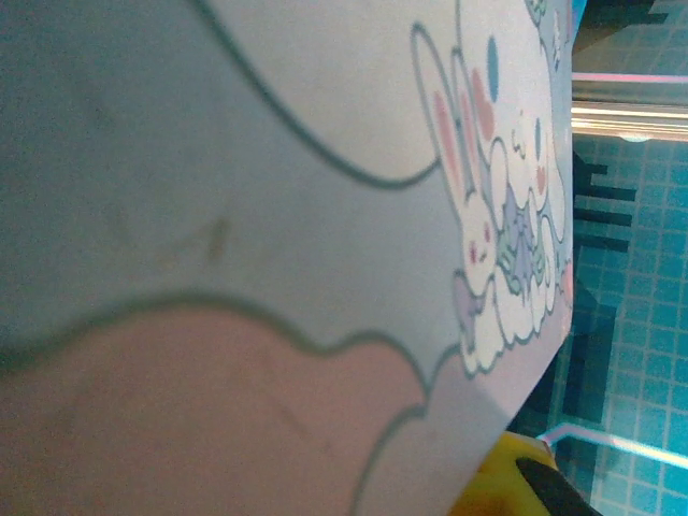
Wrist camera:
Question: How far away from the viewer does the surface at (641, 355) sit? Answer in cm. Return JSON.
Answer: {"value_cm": 60.6}

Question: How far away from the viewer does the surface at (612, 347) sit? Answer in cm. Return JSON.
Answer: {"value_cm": 61.9}

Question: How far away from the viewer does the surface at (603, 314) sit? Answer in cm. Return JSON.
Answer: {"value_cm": 63.4}

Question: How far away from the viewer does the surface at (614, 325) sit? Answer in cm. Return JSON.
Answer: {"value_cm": 62.6}

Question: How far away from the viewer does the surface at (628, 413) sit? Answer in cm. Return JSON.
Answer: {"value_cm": 59.3}

